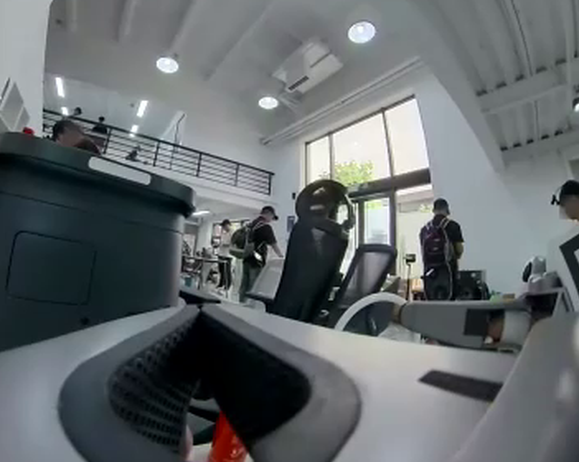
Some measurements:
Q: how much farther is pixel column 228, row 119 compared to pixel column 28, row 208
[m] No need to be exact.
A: 5.7 m.
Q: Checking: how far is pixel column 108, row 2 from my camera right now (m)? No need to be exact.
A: Depth: 2.9 m.
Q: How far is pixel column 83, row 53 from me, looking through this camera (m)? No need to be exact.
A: 3.3 m from the camera.
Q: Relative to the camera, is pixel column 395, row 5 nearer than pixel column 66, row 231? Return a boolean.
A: false
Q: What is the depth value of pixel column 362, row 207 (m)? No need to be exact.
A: Approximately 5.6 m.
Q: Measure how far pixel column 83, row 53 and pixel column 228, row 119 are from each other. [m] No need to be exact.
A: roughly 4.0 m
